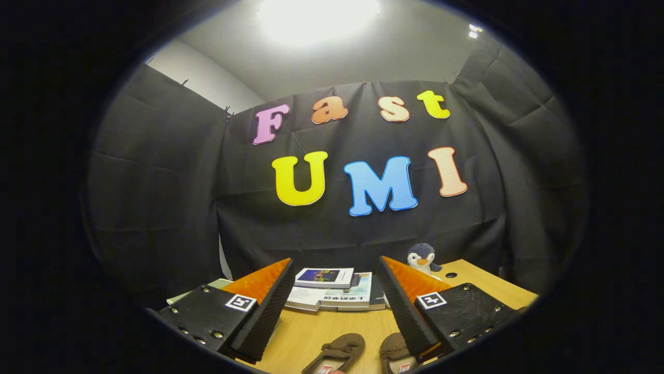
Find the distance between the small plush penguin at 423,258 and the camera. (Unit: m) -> 0.48 metres
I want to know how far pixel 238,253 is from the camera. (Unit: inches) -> 35 inches
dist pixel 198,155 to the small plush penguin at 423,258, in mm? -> 1342 millimetres
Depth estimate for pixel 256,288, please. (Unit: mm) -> 86 millimetres
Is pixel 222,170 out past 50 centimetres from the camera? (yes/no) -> Yes
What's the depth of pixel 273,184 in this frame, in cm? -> 94 centimetres
